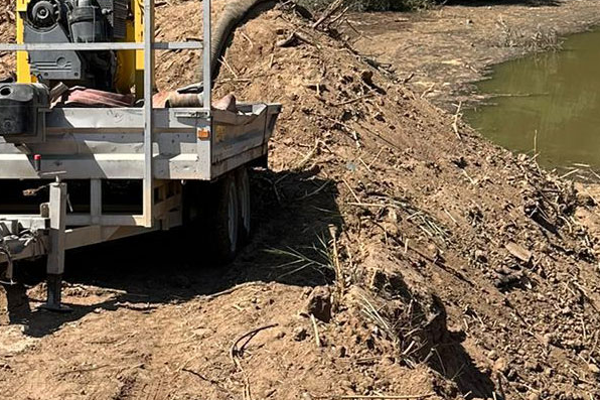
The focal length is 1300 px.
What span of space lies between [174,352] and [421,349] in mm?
1346

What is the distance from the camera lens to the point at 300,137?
421 inches

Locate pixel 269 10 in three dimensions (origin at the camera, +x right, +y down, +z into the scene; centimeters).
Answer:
(-31, -190, 1306)

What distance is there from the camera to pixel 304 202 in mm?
9650

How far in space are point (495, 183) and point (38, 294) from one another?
484 cm

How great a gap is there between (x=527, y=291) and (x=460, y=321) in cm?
159

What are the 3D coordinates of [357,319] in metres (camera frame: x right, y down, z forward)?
(0.31, 0.65, 7.05)

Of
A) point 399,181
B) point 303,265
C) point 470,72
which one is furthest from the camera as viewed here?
point 470,72

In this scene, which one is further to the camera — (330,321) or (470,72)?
(470,72)

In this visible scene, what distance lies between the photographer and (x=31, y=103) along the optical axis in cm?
719

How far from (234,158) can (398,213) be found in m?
1.89

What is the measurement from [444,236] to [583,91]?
1110 centimetres

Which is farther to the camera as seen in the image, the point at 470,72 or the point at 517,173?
the point at 470,72

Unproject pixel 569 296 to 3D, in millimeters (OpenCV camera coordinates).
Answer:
(2051, 736, 9872)

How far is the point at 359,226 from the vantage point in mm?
9223

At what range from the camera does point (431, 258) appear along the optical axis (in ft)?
29.8

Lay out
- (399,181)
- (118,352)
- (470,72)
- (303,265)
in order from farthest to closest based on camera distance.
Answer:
(470,72), (399,181), (303,265), (118,352)

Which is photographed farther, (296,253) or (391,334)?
(296,253)

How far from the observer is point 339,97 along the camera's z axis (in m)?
11.5

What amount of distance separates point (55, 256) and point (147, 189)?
63 cm

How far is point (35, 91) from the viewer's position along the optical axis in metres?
7.27

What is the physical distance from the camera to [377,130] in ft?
37.1

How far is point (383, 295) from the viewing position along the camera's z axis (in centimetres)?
741
